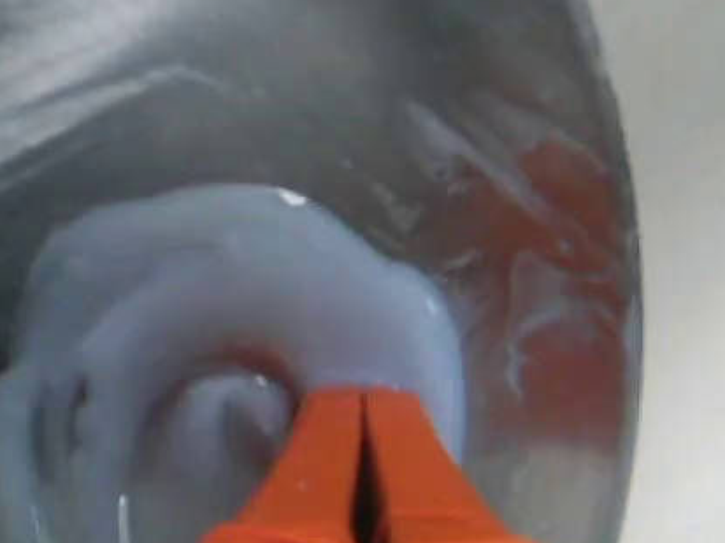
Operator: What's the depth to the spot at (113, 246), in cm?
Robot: 10.7 cm
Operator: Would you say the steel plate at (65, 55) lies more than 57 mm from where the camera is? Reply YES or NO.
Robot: YES
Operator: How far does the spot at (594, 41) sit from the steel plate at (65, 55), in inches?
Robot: 2.8 in
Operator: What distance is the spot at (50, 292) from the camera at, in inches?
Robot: 4.2 in
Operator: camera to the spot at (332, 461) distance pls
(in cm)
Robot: 9.6 cm
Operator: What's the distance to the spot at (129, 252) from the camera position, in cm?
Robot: 10.8 cm
